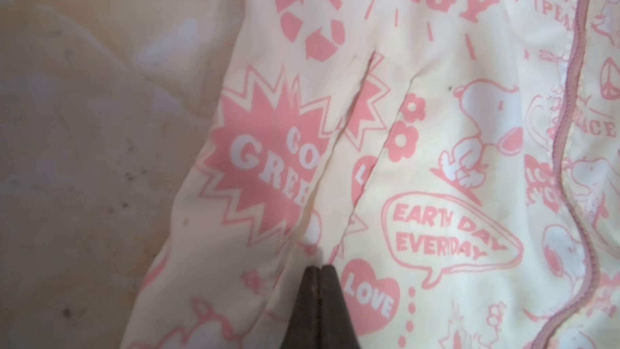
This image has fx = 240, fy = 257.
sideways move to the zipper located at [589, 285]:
Right: 16.3 cm.
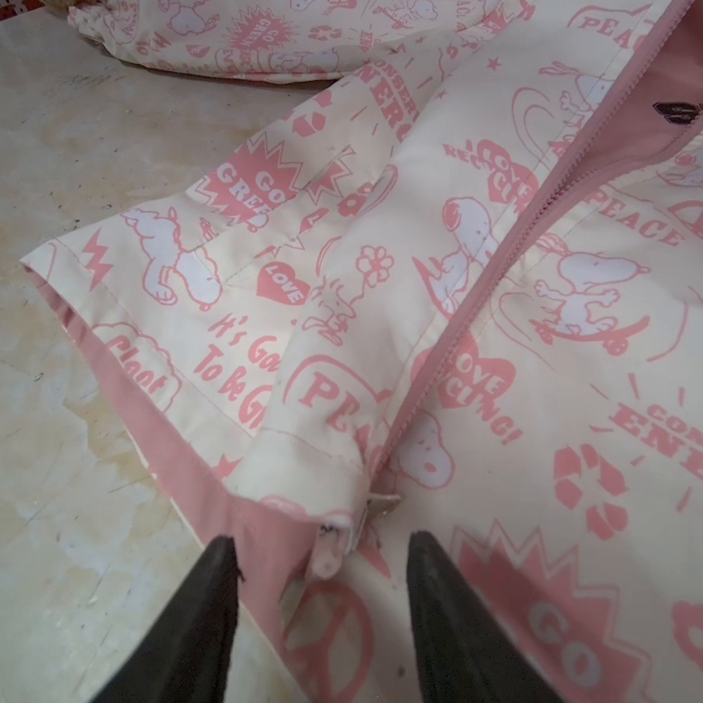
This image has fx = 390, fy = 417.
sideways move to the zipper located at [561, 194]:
Right: 12.4 cm.
